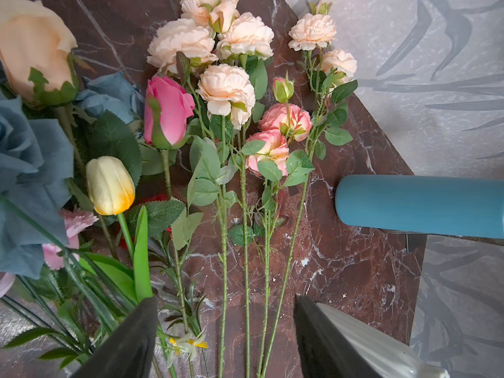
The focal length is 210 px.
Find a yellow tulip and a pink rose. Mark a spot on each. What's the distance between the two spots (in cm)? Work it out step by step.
Yellow tulip: at (111, 185), depth ≈ 16.1 cm
Pink rose: at (274, 121), depth ≈ 29.4 cm
Gap in the image plane ≈ 17.7 cm
Depth gap = 29.4 - 16.1 = 13.3 cm
Distance = sqrt(gap in the image plane^2 + depth gap^2) = sqrt(17.7^2 + 13.3^2) = 22.1 cm
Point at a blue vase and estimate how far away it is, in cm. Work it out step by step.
Pixel: (413, 203)
Edges: (422, 232), (425, 176)
Apparent size = sqrt((425 - 422)^2 + (232 - 176)^2) = 56 px
Physical size ≈ 8.3 cm
Distance from the camera = focal length * physical size / apparent size = 210 * 8.3 / 56 = 31.1 cm
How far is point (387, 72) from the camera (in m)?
0.437
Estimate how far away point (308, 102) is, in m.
0.399
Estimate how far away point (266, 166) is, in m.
0.293
